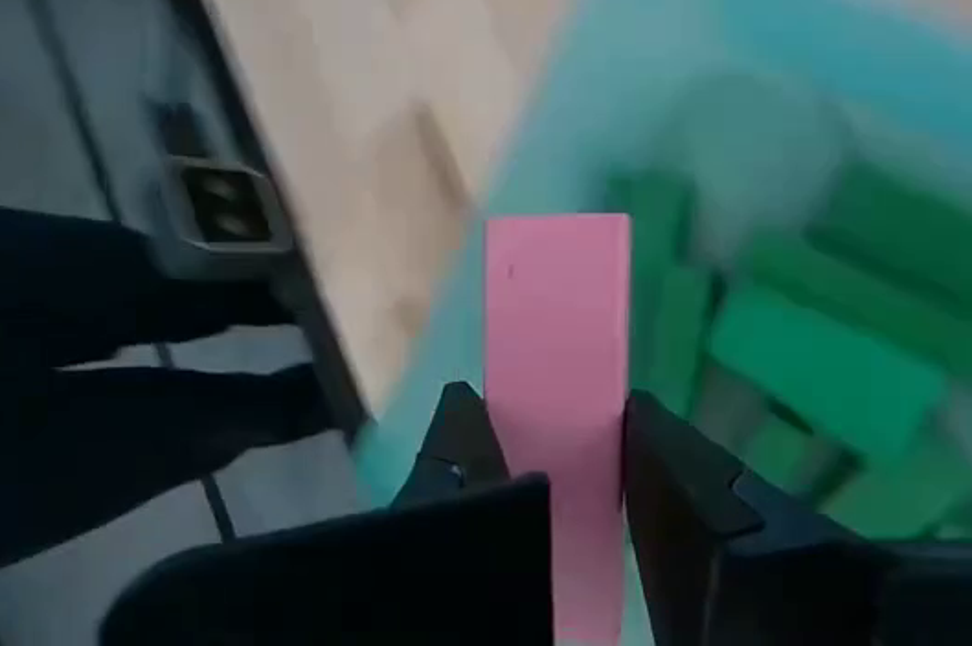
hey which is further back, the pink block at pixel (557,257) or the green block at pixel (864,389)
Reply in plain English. Comparing the pink block at pixel (557,257) with the green block at pixel (864,389), the object at greater depth is the green block.
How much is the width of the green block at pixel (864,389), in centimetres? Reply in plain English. To fit around the green block at pixel (864,389), the fingers should spread 2.9 centimetres.
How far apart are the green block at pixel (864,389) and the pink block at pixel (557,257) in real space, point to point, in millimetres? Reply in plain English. The vector from the green block at pixel (864,389) to the pink block at pixel (557,257) has a length of 115 millimetres.
